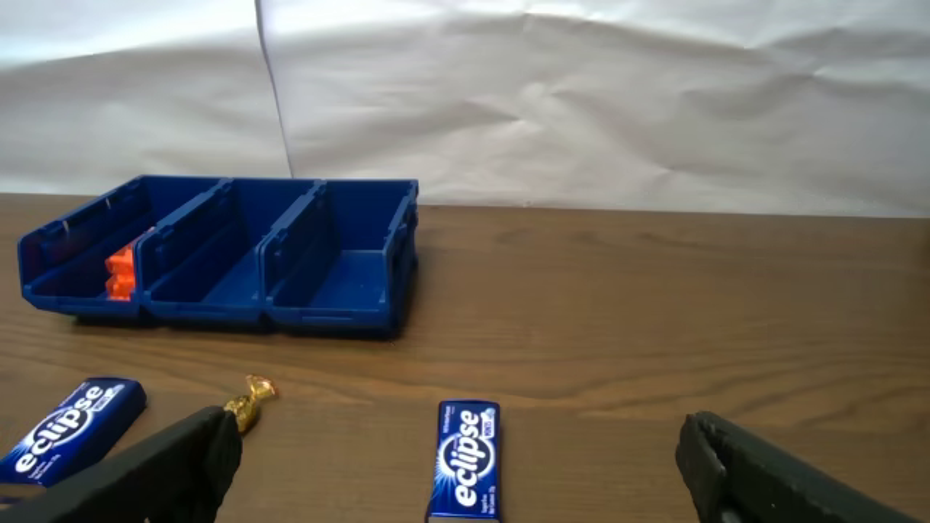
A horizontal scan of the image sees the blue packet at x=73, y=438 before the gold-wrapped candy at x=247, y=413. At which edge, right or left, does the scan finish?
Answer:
right
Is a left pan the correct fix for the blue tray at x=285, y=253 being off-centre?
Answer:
yes
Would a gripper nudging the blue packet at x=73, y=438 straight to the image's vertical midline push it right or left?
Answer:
right
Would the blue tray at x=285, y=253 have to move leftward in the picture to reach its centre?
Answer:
no
